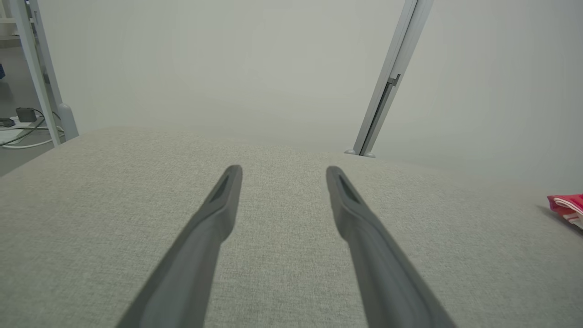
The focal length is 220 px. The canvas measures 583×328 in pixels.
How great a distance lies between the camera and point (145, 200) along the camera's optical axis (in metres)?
0.248

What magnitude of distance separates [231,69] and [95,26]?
0.399 m

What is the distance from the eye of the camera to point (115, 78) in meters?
0.678

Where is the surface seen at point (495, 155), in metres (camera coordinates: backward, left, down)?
(-0.757, -0.718, -0.005)

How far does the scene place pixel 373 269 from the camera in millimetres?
61

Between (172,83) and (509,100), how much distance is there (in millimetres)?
1046

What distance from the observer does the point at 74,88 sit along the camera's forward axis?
699 millimetres

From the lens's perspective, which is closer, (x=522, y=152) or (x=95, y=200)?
(x=95, y=200)

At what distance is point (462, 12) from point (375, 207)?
61.5cm

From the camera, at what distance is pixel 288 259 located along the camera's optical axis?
21.2 cm

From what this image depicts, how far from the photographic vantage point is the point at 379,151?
30.50 inches

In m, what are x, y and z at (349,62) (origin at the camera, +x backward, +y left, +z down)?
(-0.632, -0.165, -0.269)

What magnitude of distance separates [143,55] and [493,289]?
883 millimetres

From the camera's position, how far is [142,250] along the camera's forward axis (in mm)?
196

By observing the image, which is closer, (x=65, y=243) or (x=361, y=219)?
(x=361, y=219)

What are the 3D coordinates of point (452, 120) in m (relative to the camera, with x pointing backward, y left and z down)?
(-0.705, -0.521, -0.115)

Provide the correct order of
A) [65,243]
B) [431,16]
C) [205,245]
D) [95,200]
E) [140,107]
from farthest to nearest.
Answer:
1. [140,107]
2. [431,16]
3. [95,200]
4. [65,243]
5. [205,245]

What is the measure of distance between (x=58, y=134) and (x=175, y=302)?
3.723 feet

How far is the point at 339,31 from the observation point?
595 mm

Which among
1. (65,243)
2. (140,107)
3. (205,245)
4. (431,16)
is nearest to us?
(205,245)

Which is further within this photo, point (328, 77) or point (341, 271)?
point (328, 77)

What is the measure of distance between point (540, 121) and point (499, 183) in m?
0.484

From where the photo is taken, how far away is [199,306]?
61mm
